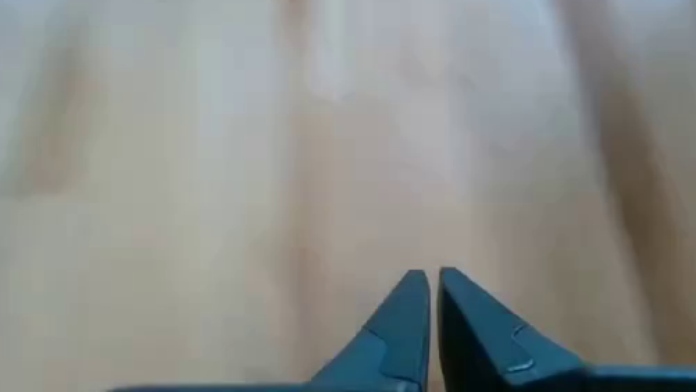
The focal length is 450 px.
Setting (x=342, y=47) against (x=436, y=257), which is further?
(x=342, y=47)

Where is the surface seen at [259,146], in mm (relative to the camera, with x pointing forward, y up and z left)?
(156, 17, 30)

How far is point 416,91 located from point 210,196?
0.251 feet

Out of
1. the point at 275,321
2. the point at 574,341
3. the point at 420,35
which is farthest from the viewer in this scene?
the point at 420,35

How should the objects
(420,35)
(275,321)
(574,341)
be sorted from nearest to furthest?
(574,341)
(275,321)
(420,35)

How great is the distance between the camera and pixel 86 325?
150mm

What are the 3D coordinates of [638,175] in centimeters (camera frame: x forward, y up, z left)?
(12.2, 0.6, -8.2)

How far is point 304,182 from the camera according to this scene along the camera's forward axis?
0.483ft

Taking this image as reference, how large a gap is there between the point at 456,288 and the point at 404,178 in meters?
0.056

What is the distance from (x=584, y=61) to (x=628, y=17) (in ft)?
0.070

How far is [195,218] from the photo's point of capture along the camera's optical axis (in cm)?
15.3

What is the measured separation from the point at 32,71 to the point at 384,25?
144 millimetres

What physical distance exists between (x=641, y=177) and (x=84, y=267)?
0.581 feet

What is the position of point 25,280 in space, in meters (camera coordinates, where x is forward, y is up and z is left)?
(0.161, -0.029, 0.110)

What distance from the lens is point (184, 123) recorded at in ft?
0.546

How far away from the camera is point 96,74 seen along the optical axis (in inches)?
7.26

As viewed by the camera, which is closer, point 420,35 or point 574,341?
point 574,341

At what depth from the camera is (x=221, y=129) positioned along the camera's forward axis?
0.530 ft

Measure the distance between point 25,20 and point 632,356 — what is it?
10.14 inches

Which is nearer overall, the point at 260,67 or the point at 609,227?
the point at 609,227

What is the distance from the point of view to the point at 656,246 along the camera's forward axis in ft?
0.377

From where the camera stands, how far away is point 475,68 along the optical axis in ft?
0.479

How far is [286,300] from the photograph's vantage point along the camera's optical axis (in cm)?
13.6
